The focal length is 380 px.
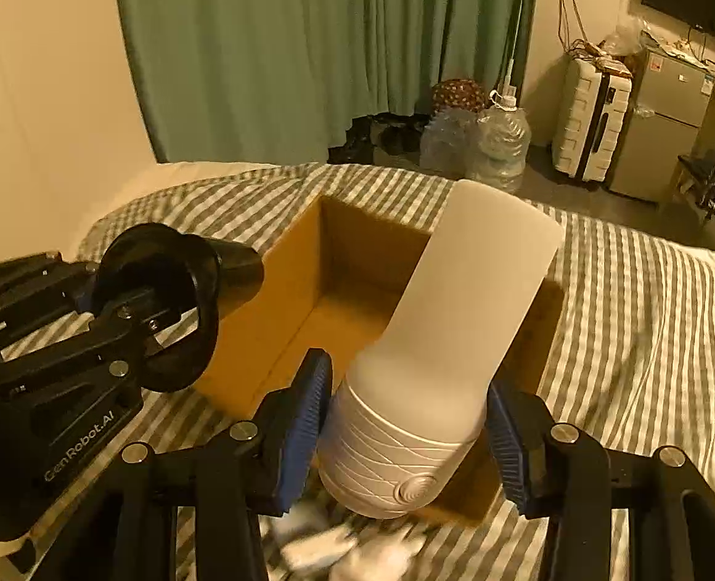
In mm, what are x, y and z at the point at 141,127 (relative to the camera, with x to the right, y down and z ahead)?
(-502, -350, 700)

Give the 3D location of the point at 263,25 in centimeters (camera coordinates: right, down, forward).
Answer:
(-33.8, -84.8, 99.3)

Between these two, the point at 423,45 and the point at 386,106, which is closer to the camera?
the point at 423,45

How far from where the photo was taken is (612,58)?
122.6cm

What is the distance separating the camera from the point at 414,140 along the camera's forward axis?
1977mm

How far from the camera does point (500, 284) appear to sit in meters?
0.090

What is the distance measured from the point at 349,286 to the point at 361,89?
73.72 inches

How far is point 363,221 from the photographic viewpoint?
31.1 centimetres

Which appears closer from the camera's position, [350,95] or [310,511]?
[310,511]

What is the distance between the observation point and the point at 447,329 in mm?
95

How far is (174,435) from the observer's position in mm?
298

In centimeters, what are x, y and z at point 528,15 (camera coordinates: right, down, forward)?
(84.8, -142.3, 143.0)

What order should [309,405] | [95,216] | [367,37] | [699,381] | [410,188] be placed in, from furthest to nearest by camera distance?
[367,37]
[95,216]
[410,188]
[699,381]
[309,405]

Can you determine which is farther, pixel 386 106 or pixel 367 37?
pixel 386 106

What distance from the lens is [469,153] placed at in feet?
5.247

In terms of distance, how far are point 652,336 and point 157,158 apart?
102.7 cm

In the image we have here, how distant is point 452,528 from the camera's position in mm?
253

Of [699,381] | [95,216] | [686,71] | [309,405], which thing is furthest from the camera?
[686,71]

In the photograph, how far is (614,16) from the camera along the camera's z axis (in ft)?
3.947

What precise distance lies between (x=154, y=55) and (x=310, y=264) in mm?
742

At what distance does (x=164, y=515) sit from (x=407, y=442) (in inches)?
2.48

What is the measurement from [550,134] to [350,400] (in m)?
2.262

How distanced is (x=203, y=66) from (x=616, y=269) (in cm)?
104.8
